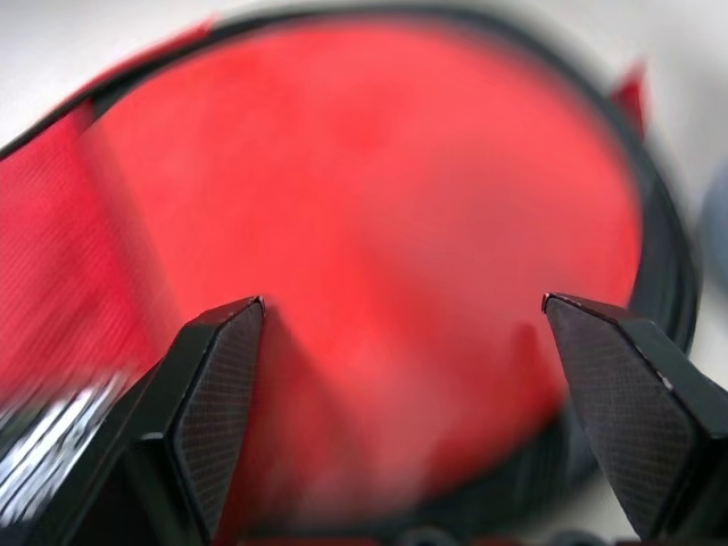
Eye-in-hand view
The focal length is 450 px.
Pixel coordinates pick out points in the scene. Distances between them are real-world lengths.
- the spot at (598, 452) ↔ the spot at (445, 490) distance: 0.031 m
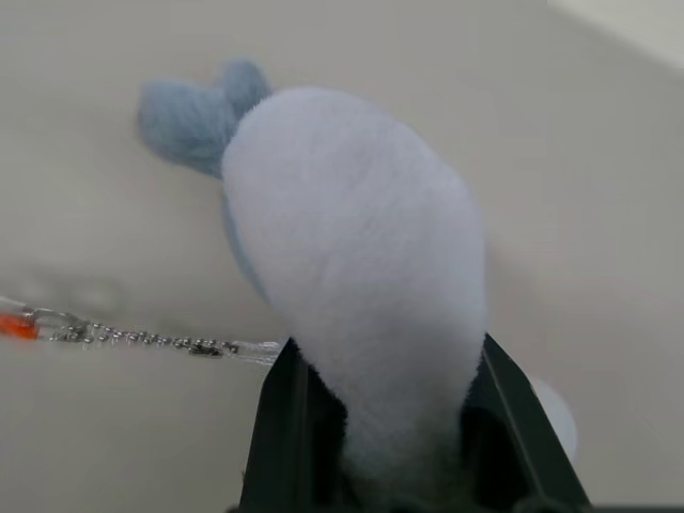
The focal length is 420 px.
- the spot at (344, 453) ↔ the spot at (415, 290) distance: 0.027 m
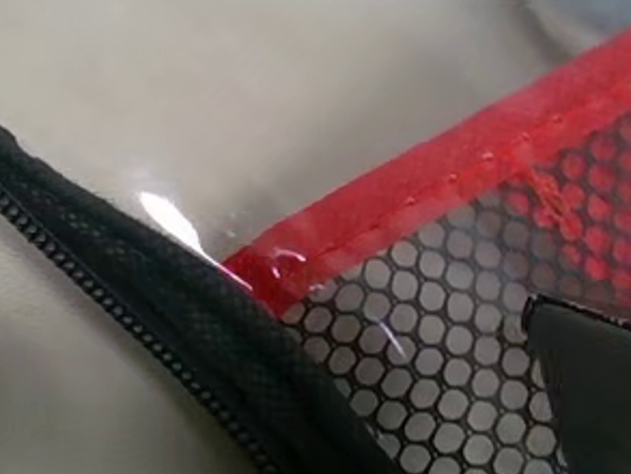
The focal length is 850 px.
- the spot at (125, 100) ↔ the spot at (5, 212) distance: 0.024 m
